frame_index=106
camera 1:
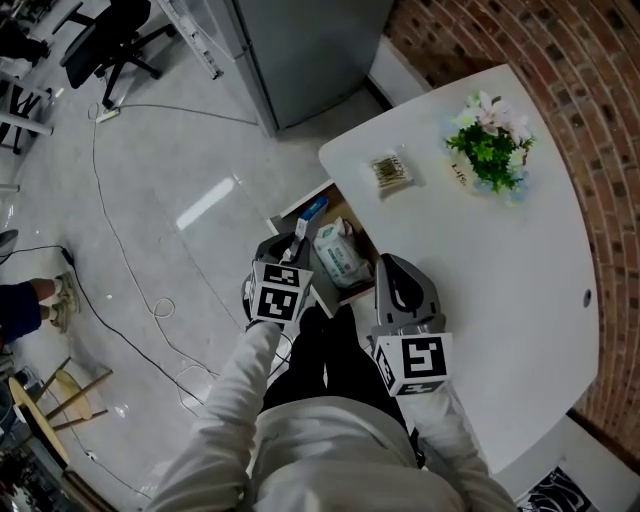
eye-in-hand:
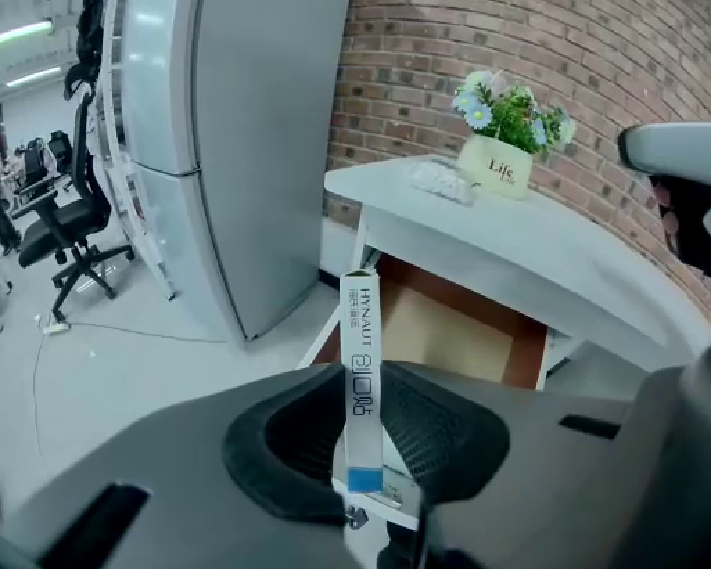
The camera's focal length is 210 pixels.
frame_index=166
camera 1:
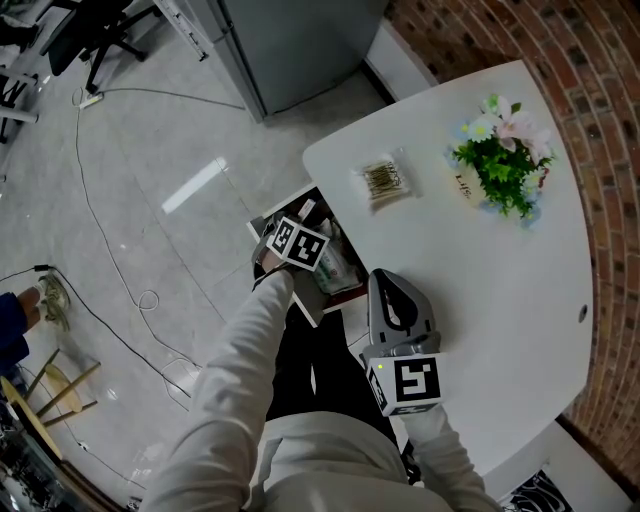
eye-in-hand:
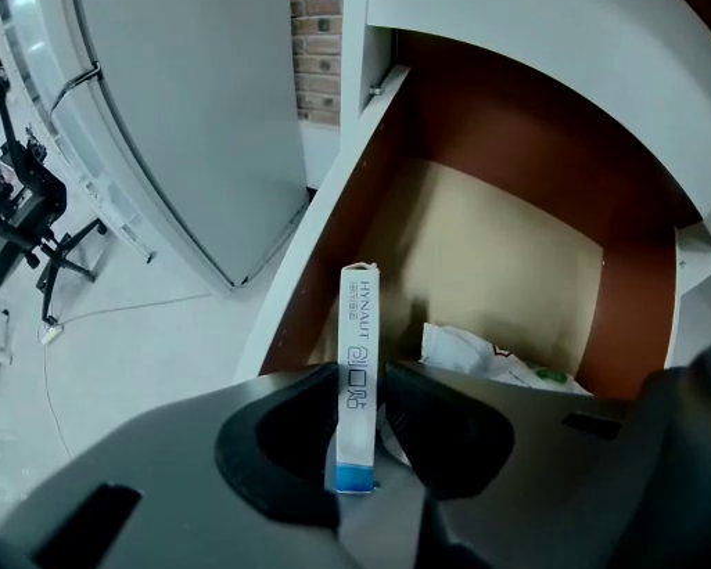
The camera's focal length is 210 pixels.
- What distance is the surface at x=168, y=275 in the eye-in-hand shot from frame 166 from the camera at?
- 0.682 metres.
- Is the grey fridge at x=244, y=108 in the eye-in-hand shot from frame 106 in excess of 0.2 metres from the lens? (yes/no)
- Yes.
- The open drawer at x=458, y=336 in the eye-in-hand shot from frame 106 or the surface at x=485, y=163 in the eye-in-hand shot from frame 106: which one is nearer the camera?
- The surface at x=485, y=163 in the eye-in-hand shot from frame 106.
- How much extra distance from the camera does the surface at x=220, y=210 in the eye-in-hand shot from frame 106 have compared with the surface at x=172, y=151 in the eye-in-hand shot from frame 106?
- 0.162 metres.
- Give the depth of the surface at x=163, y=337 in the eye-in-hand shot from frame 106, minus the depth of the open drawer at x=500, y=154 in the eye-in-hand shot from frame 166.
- 0.585 metres.
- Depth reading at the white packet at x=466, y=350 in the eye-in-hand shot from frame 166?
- 0.143 metres.
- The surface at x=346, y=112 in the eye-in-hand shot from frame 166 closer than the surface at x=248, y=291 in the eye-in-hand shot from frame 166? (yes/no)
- Yes.
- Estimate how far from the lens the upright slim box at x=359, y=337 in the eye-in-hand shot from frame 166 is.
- 0.108 metres.
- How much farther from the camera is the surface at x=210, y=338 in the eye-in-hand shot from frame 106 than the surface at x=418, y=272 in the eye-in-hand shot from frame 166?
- 0.605 metres.
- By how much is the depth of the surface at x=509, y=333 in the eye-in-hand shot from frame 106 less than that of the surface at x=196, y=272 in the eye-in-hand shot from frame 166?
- 0.122 metres.
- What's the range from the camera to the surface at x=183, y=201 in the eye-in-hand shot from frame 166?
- 0.349 metres.
